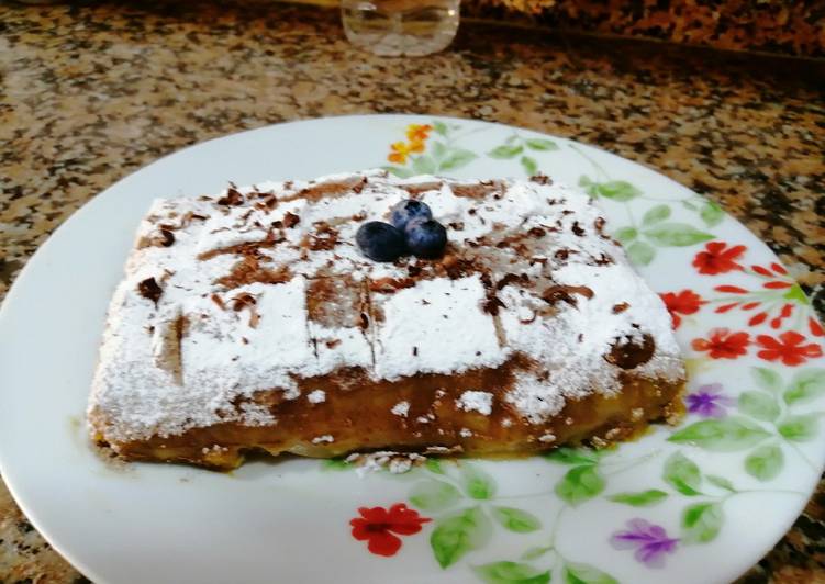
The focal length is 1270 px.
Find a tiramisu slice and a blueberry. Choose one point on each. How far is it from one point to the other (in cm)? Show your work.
Tiramisu slice: pixel (379, 325), depth ≈ 37.2 cm
Blueberry: pixel (380, 240), depth ≈ 39.0 cm
Gap in the image plane ≈ 2.6 cm
Depth gap = 39.0 − 37.2 = 1.8 cm
Straight-line distance = √(gap in the image plane² + depth gap²) = √(2.6² + 1.8²) = 3.2 cm
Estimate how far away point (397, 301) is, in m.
0.377
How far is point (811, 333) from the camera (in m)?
0.395
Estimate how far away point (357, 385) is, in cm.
36.6
